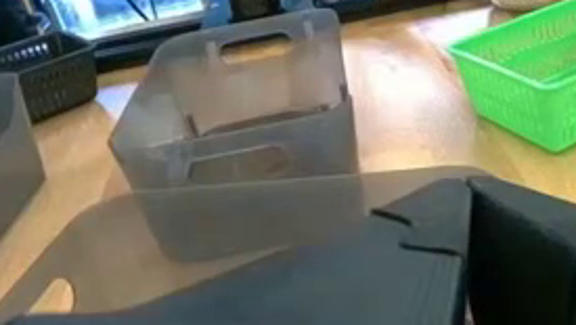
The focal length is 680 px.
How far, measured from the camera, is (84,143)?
60.4cm

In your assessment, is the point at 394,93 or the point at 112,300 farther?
the point at 394,93

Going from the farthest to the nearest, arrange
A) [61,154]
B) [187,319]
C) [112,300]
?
[61,154]
[112,300]
[187,319]

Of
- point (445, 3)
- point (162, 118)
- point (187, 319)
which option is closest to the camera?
point (187, 319)

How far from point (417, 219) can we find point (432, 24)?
0.64 metres

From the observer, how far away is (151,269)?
36.7cm

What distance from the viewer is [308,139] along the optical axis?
0.40m

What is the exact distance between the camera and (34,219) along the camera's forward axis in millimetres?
503

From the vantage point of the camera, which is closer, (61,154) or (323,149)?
(323,149)

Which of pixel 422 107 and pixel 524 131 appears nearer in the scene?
pixel 524 131

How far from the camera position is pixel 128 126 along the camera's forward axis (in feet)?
1.44

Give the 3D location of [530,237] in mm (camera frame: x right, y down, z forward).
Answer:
(29, 9, 78)

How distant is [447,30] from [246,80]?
0.743ft

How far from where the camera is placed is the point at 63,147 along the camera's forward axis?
60.4 cm

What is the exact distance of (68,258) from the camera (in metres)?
0.34

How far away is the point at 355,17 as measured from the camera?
74.7 centimetres

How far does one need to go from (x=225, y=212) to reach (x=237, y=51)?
227 millimetres

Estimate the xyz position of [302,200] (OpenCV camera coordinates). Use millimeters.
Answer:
(9, 19, 353)

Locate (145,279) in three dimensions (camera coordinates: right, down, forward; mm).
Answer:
(-70, 58, 366)

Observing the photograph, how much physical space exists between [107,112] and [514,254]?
1.997ft

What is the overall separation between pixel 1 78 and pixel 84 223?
0.832ft

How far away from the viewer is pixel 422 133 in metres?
0.49

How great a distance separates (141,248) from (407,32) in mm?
410
